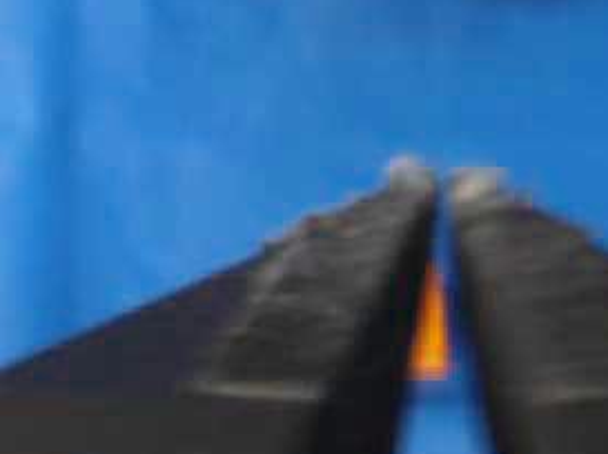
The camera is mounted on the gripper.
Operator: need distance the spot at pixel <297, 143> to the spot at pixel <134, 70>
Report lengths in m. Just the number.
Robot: 0.05
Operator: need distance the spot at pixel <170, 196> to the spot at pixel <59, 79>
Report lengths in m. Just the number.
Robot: 0.05
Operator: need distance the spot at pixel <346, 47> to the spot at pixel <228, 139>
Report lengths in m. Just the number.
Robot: 0.04
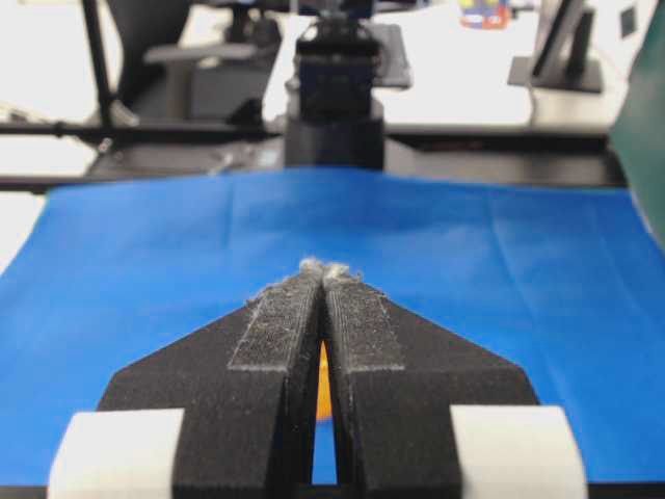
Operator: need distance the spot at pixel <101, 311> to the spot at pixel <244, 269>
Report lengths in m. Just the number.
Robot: 0.14
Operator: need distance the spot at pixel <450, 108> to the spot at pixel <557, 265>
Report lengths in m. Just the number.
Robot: 0.49
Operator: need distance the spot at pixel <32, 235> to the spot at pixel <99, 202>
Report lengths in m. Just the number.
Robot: 0.08
